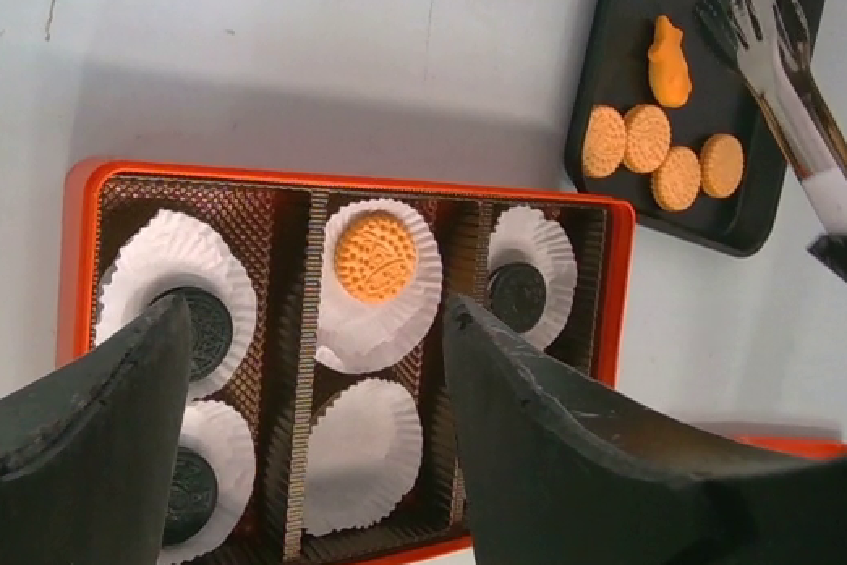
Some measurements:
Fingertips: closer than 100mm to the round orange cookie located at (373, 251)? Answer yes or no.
No.

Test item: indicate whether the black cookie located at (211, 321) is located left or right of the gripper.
Left.

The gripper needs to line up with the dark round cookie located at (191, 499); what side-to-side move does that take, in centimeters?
6.3cm to the left.

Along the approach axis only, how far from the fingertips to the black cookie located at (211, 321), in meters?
0.099m.

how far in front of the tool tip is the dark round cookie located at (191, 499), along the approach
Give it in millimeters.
33mm.

